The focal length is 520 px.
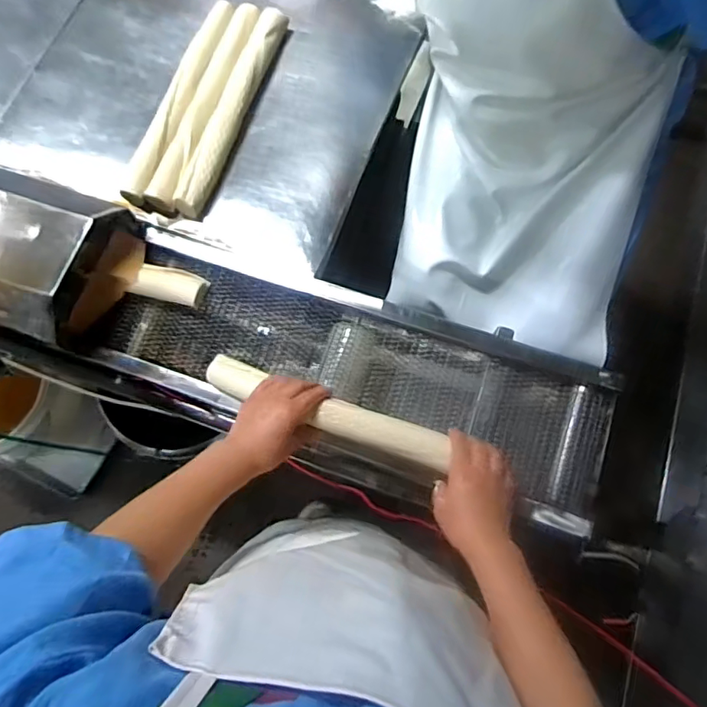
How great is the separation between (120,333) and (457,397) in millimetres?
490

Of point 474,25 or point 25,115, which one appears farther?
point 25,115

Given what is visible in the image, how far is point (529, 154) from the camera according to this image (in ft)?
2.72

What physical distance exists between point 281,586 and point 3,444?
1126mm

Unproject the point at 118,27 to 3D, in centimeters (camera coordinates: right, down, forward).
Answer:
(-41.1, -57.0, 90.4)

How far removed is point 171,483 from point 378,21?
85.3 centimetres

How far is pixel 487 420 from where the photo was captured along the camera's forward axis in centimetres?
71.6

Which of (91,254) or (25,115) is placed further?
(25,115)

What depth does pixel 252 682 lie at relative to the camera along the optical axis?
0.875 ft

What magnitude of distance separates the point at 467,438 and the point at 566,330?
318mm

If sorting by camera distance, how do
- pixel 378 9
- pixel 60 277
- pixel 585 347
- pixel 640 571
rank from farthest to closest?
1. pixel 640 571
2. pixel 378 9
3. pixel 585 347
4. pixel 60 277

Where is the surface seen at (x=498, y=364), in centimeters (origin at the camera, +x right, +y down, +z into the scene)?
(20.4, 1.6, 72.7)

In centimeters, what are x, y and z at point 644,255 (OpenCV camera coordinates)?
(84.9, -28.7, 150.7)

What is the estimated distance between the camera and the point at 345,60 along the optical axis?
2.913 feet

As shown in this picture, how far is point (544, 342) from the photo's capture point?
2.827 ft

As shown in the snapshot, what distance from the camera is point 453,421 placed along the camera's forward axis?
70.9 centimetres

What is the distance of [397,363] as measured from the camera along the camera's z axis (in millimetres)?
733

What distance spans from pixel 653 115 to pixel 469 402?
522 millimetres

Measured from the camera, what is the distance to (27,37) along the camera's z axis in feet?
2.96

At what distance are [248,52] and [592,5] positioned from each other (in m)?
0.51

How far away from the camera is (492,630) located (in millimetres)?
497

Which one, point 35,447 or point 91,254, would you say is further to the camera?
point 35,447

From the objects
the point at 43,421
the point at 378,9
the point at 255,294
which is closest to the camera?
the point at 255,294
